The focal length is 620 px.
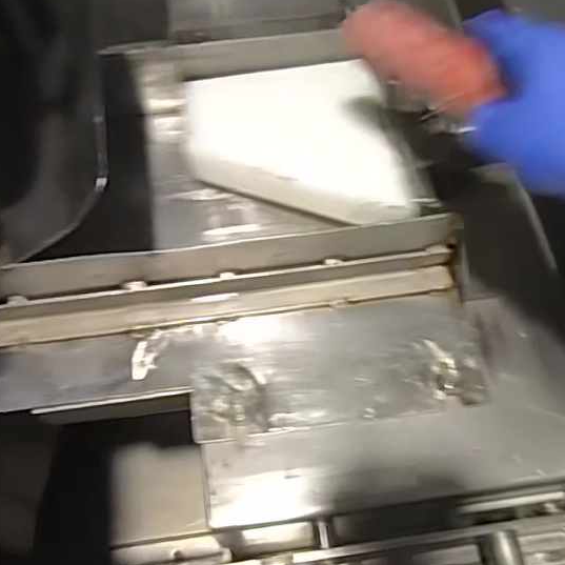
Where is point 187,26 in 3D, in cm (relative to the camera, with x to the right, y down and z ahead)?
(-10.0, -26.5, 73.7)

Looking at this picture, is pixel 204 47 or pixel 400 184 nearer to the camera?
pixel 400 184

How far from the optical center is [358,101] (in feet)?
1.865

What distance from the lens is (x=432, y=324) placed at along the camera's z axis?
1.640 feet

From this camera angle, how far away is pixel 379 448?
44.2cm

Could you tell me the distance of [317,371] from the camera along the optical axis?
0.492m

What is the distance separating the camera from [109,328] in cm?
50.7

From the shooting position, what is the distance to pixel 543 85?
354mm

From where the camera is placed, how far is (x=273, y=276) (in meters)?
0.510

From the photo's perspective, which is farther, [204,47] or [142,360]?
[204,47]

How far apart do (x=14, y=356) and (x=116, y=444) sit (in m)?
0.380

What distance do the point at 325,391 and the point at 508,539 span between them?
18.0 cm

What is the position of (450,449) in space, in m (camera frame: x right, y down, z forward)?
(0.124, 0.125, 0.439)

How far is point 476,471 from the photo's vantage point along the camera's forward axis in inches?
16.95

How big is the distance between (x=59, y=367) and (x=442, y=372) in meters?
0.297

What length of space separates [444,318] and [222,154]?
0.231 meters

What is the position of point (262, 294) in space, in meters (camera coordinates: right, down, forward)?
(-0.015, 0.014, 0.514)

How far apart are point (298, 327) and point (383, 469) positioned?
0.139m

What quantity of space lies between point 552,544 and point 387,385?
204 millimetres

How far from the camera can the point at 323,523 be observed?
0.425 metres
